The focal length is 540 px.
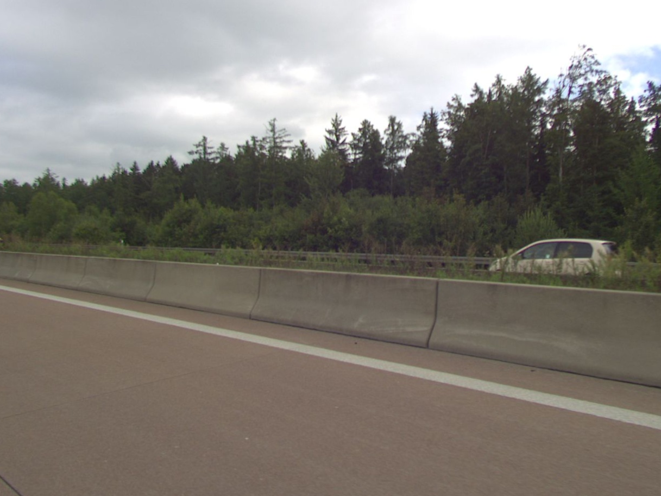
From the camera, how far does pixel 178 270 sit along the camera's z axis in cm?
1092

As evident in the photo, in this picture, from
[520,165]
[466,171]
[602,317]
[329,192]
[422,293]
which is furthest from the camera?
[466,171]

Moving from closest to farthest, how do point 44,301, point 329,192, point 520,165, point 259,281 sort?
1. point 259,281
2. point 44,301
3. point 329,192
4. point 520,165

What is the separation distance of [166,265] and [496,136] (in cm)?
6951

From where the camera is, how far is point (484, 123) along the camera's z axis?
230 feet

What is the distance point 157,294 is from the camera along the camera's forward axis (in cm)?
1129

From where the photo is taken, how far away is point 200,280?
10.4 m

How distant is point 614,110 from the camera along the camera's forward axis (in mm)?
64604

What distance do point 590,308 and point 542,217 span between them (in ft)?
154

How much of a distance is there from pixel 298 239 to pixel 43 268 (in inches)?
1724

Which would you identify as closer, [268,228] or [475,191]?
[268,228]

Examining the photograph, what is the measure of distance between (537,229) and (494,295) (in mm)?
45706

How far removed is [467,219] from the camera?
45.2 metres

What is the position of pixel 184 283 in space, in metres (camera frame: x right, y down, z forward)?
(-2.81, 0.67, 10.72)

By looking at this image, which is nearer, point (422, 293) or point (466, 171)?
point (422, 293)

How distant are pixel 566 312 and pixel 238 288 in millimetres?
5699

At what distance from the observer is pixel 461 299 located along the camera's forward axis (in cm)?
639

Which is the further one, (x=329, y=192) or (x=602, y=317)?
(x=329, y=192)

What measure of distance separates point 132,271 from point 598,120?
6802 cm

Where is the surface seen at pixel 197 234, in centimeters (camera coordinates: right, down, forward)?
(-1752, -179, 7288)

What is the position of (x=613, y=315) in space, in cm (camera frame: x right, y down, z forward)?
(280, 65, 524)

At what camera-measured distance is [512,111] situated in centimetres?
7144

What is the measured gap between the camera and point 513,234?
152 feet
